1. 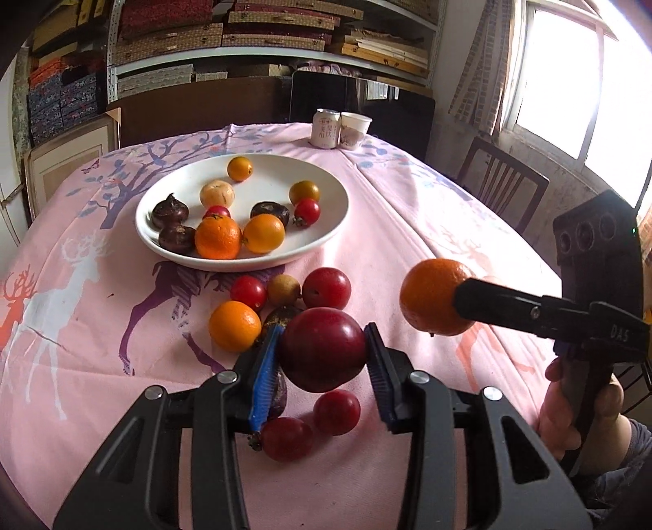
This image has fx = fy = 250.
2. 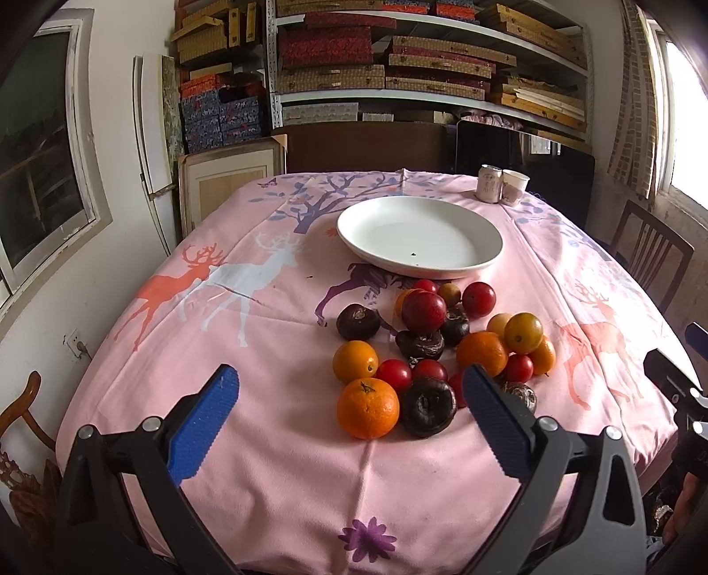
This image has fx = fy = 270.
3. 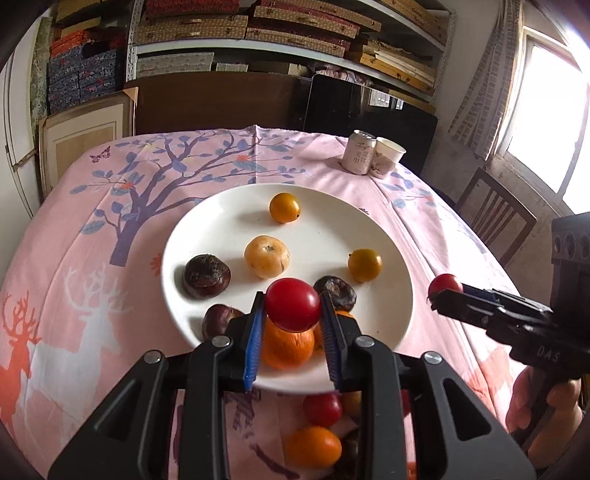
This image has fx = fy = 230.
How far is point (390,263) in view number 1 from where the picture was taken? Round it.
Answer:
about 27 centimetres
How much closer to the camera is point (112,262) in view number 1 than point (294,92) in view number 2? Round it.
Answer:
88 centimetres
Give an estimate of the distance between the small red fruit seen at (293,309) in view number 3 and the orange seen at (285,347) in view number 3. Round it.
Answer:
about 6 centimetres
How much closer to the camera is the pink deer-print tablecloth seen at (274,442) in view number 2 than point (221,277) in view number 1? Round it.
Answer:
4 centimetres
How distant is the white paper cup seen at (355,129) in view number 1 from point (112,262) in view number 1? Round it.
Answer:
about 54 centimetres
